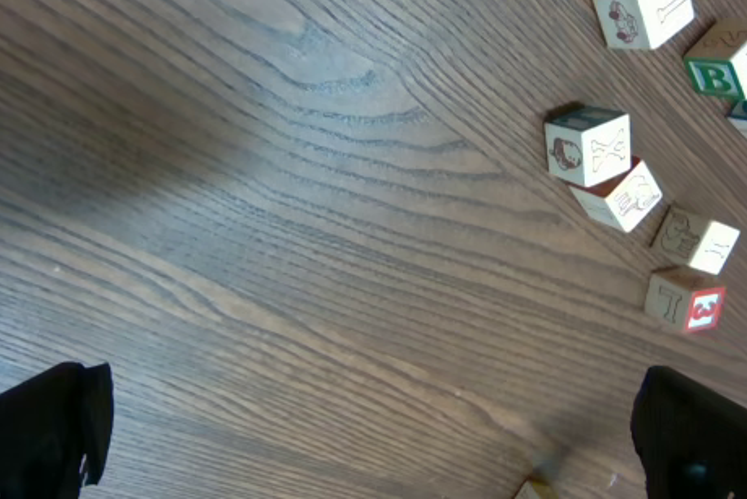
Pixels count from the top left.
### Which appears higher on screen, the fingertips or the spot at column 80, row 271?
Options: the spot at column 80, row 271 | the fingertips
the spot at column 80, row 271

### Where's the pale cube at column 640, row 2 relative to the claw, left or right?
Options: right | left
right

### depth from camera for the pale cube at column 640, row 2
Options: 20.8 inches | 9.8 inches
9.8 inches

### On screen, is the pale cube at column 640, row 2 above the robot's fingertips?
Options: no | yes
yes

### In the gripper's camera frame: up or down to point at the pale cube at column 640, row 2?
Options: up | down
up

